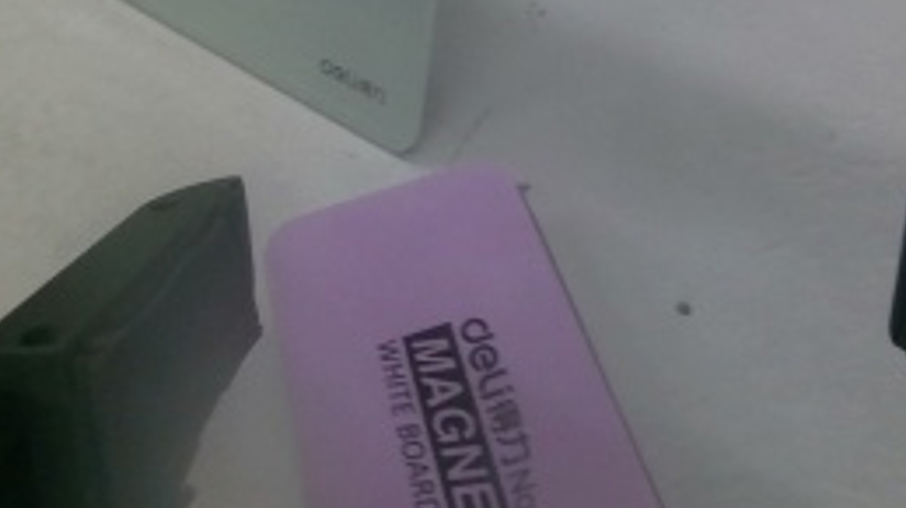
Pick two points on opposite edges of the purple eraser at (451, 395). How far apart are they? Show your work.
Actual span ~ 4.9 cm
Endpoints: (299, 422), (599, 370)
Span in the image = sqrt((599 - 299)**2 + (422 - 370)**2) = 304 px
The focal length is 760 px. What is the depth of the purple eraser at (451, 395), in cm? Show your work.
Depth = focal length * actual span / span in the image = 760 * 4.9 / 304 = 12.3 cm
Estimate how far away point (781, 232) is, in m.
0.171
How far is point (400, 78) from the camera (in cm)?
17.9
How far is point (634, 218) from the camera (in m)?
0.175
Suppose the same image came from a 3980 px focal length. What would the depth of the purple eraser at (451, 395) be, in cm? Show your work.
Depth = focal length * actual span / span in the image = 3980 * 4.9 / 304 = 64.2 cm
